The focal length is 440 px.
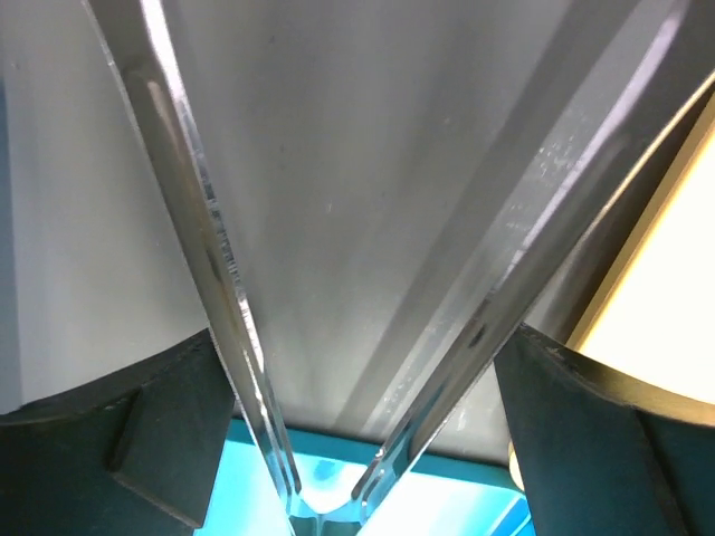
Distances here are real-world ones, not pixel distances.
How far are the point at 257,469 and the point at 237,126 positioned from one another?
0.503ft

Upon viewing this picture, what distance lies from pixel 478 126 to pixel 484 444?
0.135 m

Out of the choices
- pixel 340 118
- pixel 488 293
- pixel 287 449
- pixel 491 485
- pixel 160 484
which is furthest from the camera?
pixel 491 485

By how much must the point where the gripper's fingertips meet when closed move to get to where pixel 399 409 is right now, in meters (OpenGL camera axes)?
(0.013, -0.037, -0.024)

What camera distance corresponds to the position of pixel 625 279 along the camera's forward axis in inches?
5.22

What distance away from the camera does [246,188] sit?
12.3cm

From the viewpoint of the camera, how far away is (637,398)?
0.077 m

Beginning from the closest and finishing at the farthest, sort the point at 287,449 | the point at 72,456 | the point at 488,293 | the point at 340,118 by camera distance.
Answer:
the point at 72,456
the point at 340,118
the point at 488,293
the point at 287,449

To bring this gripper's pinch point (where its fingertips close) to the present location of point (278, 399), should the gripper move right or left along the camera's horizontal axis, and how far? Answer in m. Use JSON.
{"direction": "left", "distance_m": 0.034}

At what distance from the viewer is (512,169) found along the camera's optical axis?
119 mm

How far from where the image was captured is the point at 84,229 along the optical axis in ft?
0.427

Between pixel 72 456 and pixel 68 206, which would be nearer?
pixel 72 456

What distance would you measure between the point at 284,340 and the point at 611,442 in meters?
0.106

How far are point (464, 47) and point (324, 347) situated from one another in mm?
104

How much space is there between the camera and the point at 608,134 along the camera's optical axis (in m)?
0.113

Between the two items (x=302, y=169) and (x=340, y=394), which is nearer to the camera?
(x=302, y=169)

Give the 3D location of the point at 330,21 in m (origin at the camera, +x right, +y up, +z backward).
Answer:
(-0.008, 0.057, -0.100)

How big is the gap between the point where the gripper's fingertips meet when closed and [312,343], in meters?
0.021

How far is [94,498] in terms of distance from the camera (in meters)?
0.070

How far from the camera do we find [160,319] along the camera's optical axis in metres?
0.149

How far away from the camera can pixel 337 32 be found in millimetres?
101

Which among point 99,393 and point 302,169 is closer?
point 99,393

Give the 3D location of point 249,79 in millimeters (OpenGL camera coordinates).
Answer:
(-28, 47, -107)

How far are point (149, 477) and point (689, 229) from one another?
0.154 m

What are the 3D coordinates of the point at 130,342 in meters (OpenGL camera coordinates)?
(-0.083, -0.026, -0.155)

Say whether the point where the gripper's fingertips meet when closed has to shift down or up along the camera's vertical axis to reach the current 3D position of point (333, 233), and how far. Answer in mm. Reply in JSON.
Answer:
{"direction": "up", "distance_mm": 30}

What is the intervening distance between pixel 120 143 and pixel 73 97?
14mm
